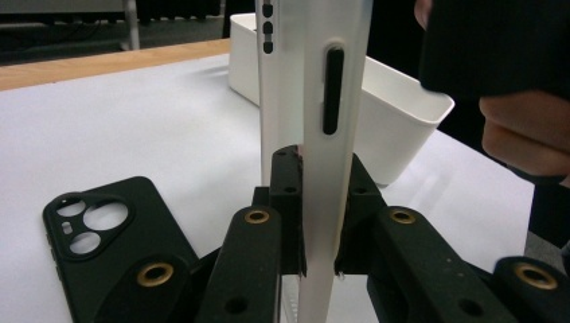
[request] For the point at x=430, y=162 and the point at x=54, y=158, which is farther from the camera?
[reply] The point at x=430, y=162 is further away.
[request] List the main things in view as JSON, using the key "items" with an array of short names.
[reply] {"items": ["black gripper", "pale case with a black button", "black phone case", "white container", "white tabletop", "person's fingers"]}
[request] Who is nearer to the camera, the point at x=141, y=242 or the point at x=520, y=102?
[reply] The point at x=520, y=102 is closer.
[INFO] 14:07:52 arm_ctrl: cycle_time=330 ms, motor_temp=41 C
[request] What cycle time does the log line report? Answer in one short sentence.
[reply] The log line reports a cycle time of 330 ms.
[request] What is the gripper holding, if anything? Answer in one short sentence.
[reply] The gripper is holding a thin, pale case-like object with a black button on its edge.
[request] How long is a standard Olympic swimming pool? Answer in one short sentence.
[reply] A standard Olympic swimming pool is 50 metres long.
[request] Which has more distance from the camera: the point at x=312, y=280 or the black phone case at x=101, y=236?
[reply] The black phone case at x=101, y=236 is more distant.
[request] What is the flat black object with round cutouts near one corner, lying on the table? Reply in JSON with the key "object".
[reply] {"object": "phone case"}
